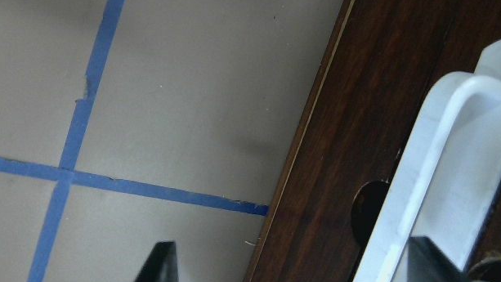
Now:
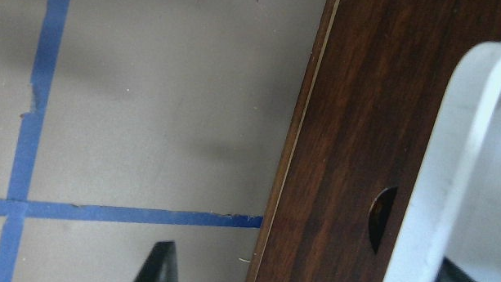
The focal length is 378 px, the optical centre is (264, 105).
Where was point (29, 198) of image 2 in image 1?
[75, 168]
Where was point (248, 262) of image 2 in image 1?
[253, 245]
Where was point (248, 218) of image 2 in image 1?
[255, 206]
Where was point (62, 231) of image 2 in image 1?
[99, 199]
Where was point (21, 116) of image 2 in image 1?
[76, 101]
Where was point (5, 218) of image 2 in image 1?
[55, 183]
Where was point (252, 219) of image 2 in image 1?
[258, 207]
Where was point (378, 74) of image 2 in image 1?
[371, 86]
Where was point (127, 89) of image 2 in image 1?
[161, 85]
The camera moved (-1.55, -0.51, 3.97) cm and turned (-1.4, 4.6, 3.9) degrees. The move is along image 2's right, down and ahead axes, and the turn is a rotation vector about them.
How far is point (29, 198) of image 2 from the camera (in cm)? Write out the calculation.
Match in image 1: (75, 168)
Lens distortion: small
Without the rotation = (75, 168) rotated by (1.4, -4.6, -3.9) degrees = (41, 175)
Shift in y = 175 - 198 = -23 px
Pixels from centre = 175 - 105 = 70 px
Depth = (focal length * move down - pixels from centre * move ahead) / shift = (378 * (-0.51) - 70 * 3.97) / (-23) = (-192.78 - 277.9) / (-23) = -470.68 / (-23) = 20.5 cm
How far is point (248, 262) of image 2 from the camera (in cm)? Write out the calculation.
Match in image 1: (253, 245)
Lens distortion: small
Without the rotation = (253, 245) rotated by (1.4, -4.6, -3.9) degrees = (232, 237)
Shift in y = 237 - 262 = -25 px
Pixels from centre = 237 - 105 = 132 px
Depth = (focal length * move down - pixels from centre * move ahead) / shift = (378 * (-0.51) - 132 * 3.97) / (-25) = (-192.78 - 524.04) / (-25) = -716.82 / (-25) = 28.7 cm
